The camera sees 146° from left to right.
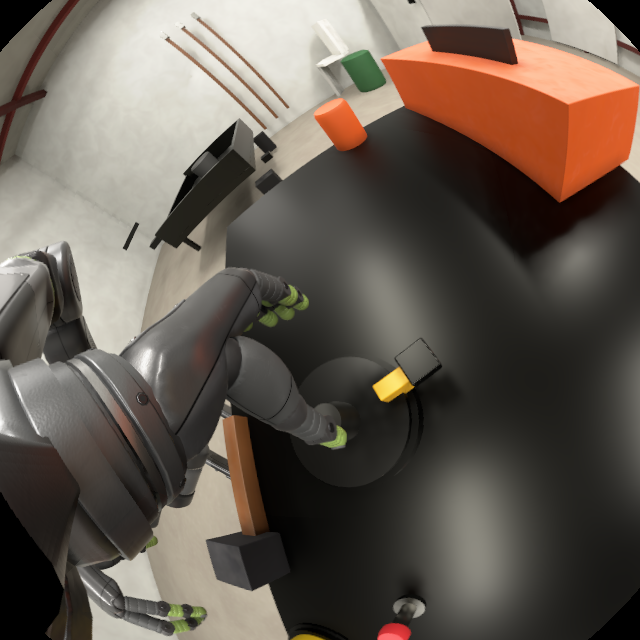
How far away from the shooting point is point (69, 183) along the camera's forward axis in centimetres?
269.7

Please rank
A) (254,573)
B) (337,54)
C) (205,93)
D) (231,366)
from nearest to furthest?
(231,366) < (254,573) < (337,54) < (205,93)

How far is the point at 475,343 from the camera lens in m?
0.274

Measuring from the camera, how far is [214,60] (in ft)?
7.121

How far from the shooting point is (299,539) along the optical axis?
28.8 cm

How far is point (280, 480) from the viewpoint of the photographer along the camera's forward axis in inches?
13.72

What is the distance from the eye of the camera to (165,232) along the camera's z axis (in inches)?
83.29

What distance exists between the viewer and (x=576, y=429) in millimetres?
160

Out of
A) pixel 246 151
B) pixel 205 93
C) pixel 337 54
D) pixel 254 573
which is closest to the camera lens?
pixel 254 573

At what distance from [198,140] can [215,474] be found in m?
4.904

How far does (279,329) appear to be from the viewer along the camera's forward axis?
468mm

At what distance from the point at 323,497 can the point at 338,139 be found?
2.582 feet

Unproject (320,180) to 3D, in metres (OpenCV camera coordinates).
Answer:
(0.001, -0.365, 0.589)

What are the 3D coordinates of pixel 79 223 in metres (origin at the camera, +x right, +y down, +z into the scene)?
(-4.584, -1.839, 2.966)

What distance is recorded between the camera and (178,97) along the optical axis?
2.507 m

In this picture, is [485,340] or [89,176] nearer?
[485,340]

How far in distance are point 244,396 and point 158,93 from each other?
5.078 meters

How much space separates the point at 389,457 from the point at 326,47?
199.98 inches

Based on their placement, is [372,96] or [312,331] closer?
[312,331]

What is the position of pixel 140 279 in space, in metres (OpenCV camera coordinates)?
(-3.525, -0.795, 4.027)

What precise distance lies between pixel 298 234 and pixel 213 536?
220.4 centimetres

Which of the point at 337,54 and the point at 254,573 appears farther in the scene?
the point at 337,54

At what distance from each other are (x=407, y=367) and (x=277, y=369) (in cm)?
16.9
